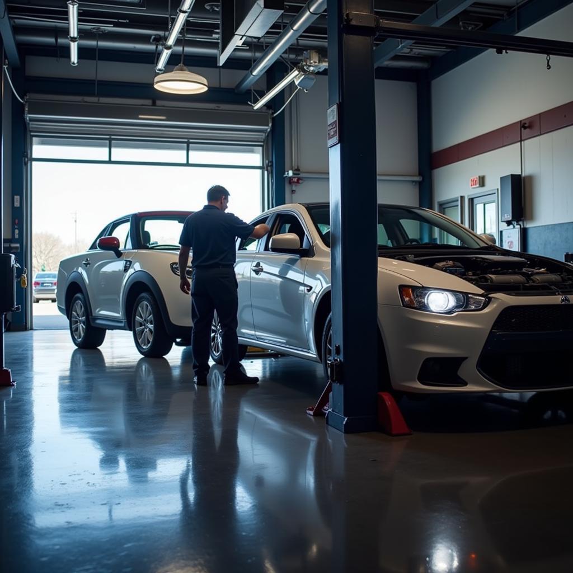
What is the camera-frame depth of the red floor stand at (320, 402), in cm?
454.7
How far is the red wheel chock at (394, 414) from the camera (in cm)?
402.3
